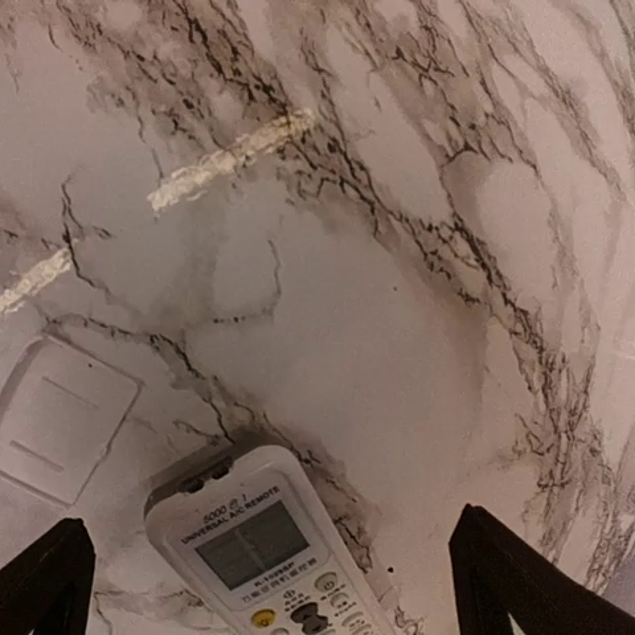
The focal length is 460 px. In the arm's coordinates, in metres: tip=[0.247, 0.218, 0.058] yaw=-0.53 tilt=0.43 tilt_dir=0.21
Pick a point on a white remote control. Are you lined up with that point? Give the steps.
White remote control: at (242, 528)
Going straight down, the gripper lands at: (240, 484)
Offset right in the picture ≈ 0.001 m
Offset up in the picture ≈ -0.015 m
Picture right, in the arm's axes = (cos(yaw), sin(yaw)) = (cos(-0.53), sin(-0.53)) = (0.863, -0.506)
Picture up, in the arm's axes = (-sin(yaw), cos(yaw)) = (0.506, 0.863)
Move = offset right * picture right + offset up * picture up = 0.001 * (0.863, -0.506) + (-0.015) * (0.506, 0.863) = (-0.007, -0.013) m
Goal = tip + move = (0.247, 0.218) + (-0.007, -0.013) = (0.240, 0.205) m
Distance to move = sqrt((-0.007)^2 + (-0.013)^2) = 0.015 m
Lined up (within 0.02 m)? 0.015 < 0.02, so yes
